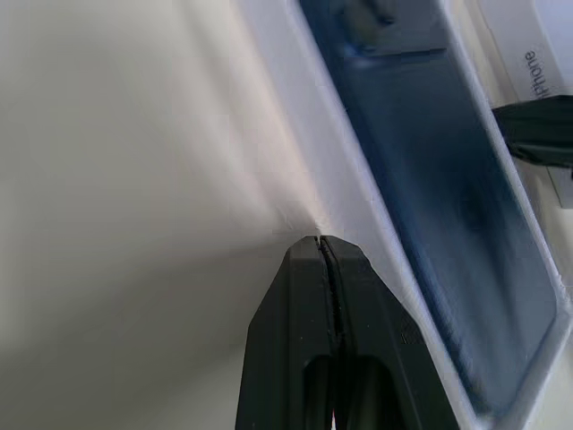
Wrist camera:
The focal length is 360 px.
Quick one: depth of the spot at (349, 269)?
Somewhere near 7.4 centimeters.
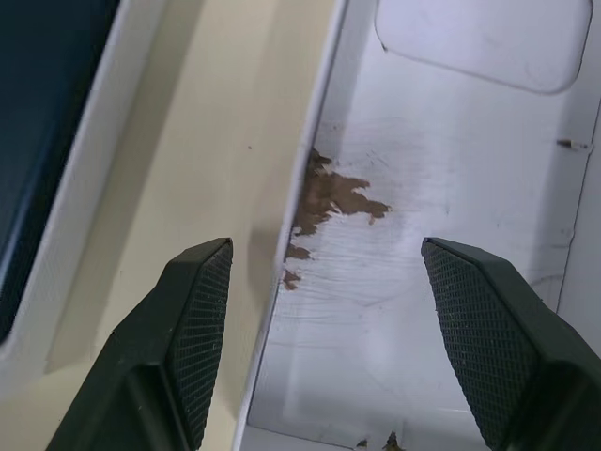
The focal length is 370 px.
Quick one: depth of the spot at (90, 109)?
Somewhere near 10.8 centimeters.
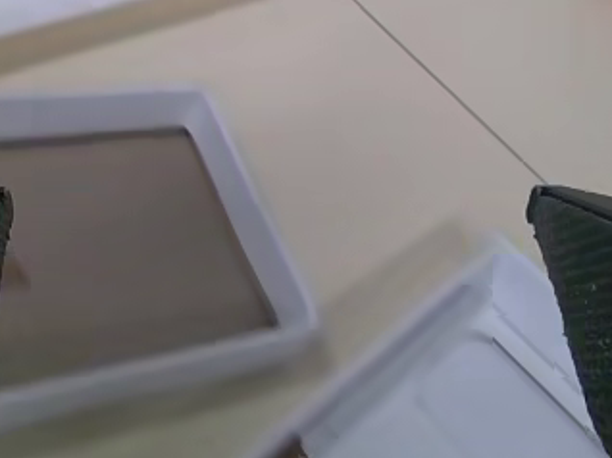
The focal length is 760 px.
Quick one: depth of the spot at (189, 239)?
Somewhere near 23.3 centimeters.
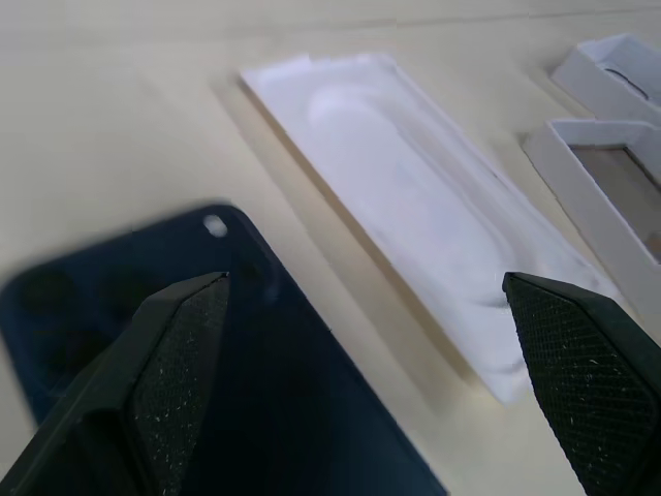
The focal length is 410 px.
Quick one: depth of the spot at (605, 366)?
Somewhere near 6.5 centimeters.
